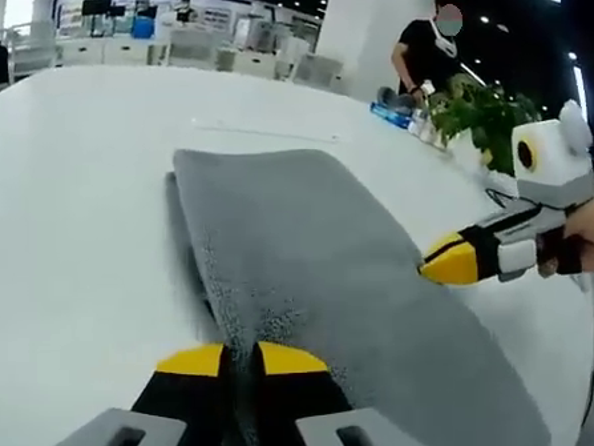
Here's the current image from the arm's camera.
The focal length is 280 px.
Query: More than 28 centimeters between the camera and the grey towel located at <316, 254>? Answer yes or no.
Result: No
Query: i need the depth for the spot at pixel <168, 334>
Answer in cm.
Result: 12 centimeters
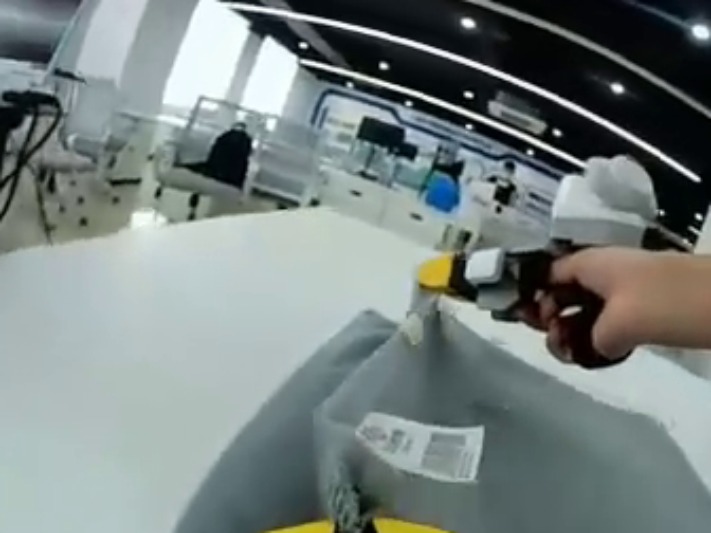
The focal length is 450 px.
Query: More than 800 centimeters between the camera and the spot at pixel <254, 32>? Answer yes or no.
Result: No
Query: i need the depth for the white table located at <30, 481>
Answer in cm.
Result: 12 centimeters
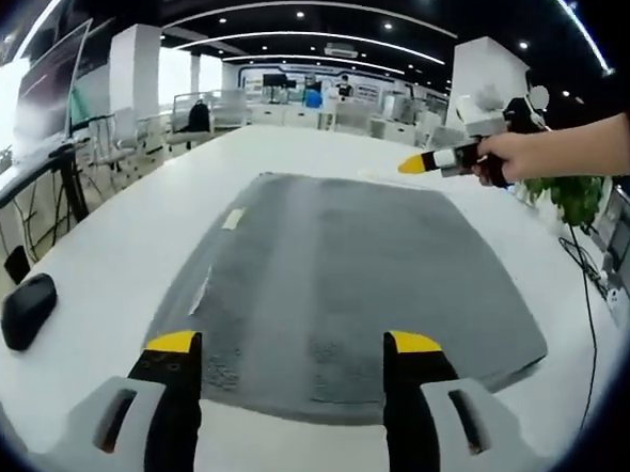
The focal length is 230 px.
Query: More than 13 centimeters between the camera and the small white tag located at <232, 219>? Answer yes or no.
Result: Yes
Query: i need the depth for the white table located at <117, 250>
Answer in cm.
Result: 18 centimeters
